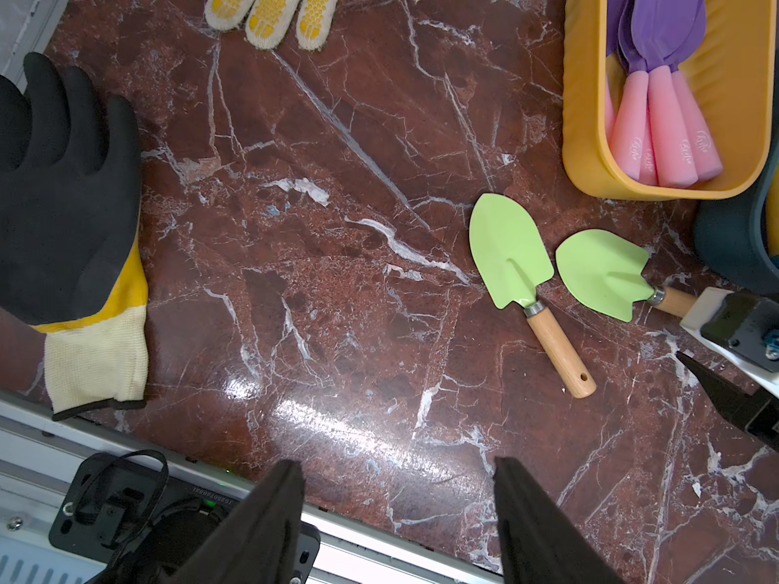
horizontal and vertical end effector correction for the black rubber-coated glove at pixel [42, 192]: Left: 25 cm, up: 4 cm
end effector to the black rubber-coated glove axial: 17 cm
